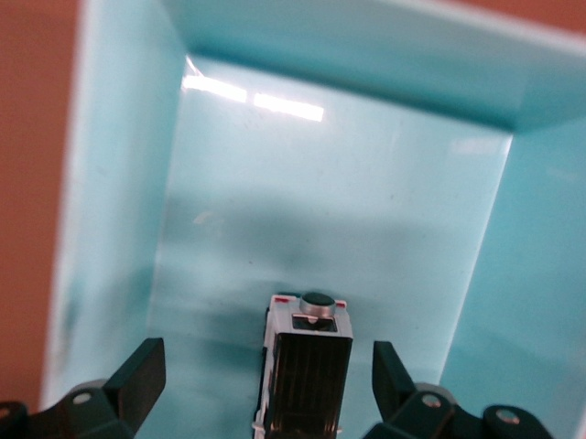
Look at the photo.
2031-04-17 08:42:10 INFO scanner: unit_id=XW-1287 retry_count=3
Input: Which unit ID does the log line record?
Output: The log line records the unit ID XW-1287.
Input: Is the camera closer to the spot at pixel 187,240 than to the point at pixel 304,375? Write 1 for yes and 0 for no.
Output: 0
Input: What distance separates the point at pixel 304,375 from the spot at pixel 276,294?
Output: 63 mm
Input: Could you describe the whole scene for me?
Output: The camera looks into a glossy light blue container with a reddish-brown surface visible outside it. Near the bottom of the view is a small white object with a dark panel and a round dark cap on top. Two black gripper fingers sit on either side of it.
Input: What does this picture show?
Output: It shows a small white object with a dark front inside a light blue container, with two black gripper fingers reaching in from the bottom of the view.
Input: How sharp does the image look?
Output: Somewhat soft and slightly blurry
